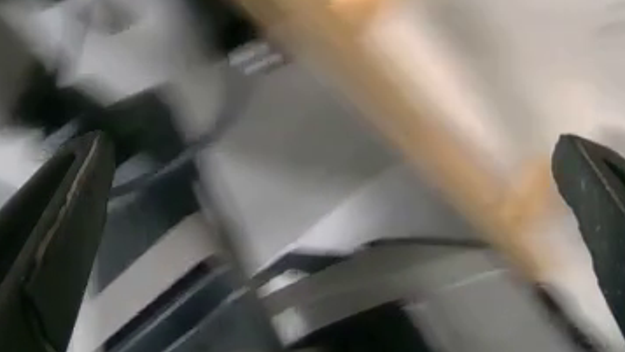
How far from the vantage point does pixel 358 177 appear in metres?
0.945

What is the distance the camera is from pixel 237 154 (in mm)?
824

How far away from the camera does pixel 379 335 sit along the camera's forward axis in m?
0.564

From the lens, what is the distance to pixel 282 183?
878 mm

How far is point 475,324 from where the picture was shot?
545 millimetres

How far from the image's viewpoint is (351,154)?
91.8 centimetres
